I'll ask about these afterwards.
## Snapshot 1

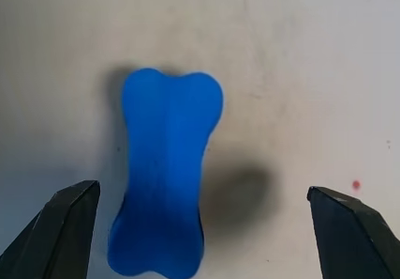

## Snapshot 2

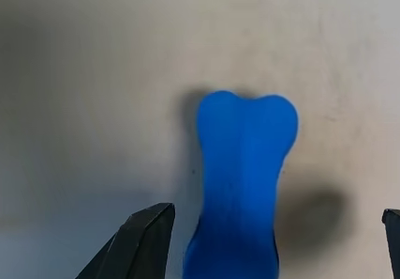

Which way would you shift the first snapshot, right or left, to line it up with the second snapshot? right
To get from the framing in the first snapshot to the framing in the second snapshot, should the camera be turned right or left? left
